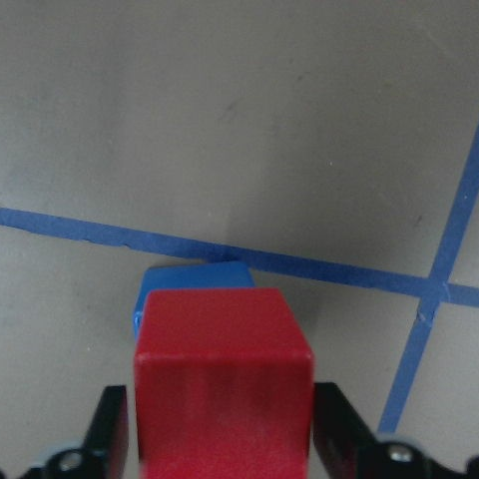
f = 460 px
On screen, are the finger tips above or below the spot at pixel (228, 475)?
Above.
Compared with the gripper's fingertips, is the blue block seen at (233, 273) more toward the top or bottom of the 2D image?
Top.
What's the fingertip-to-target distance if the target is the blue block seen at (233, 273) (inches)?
About 2.4in.
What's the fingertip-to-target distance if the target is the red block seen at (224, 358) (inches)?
About 1.8in.
